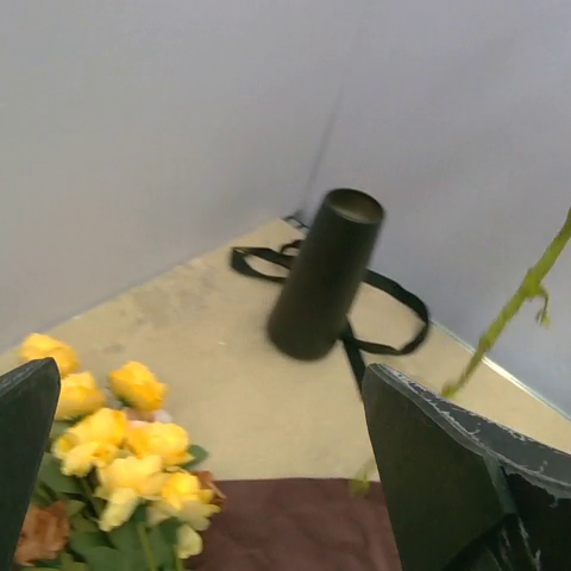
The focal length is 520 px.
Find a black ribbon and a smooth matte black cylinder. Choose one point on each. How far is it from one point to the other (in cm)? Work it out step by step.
Black ribbon: at (278, 256), depth ≈ 80.9 cm
Smooth matte black cylinder: at (307, 320), depth ≈ 62.6 cm
Offset across the image ≈ 9.1 cm
Depth offset = 80.9 − 62.6 = 18.3 cm
Total distance = √(offset across the image² + depth offset²) = √(9.1² + 18.3²) = 20.4 cm
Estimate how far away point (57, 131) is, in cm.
48.6
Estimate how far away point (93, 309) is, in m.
0.66
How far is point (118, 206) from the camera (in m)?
0.60
